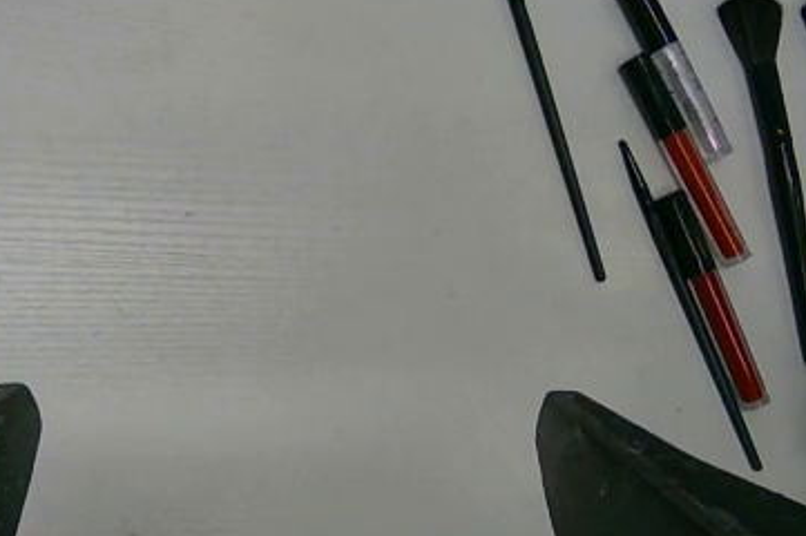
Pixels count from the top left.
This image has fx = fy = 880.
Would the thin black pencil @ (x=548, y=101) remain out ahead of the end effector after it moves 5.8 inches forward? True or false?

true

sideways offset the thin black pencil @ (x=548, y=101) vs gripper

right by 4 inches

